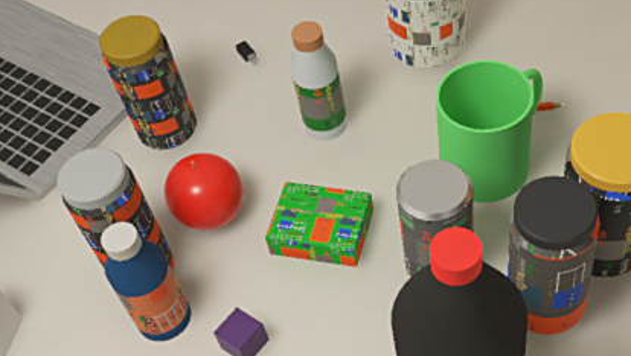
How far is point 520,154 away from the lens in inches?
35.29

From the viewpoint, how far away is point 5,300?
0.90 metres

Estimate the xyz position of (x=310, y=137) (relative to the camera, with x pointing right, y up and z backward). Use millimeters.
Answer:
(-5, 43, -1022)

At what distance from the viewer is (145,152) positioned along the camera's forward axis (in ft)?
3.42

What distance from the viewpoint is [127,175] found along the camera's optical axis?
83.2cm

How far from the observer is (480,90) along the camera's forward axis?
93.7 centimetres

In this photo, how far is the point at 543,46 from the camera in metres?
1.06

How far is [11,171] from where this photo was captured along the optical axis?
3.401 ft

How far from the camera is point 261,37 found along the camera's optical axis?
44.47 inches

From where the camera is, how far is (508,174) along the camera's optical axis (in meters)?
0.91
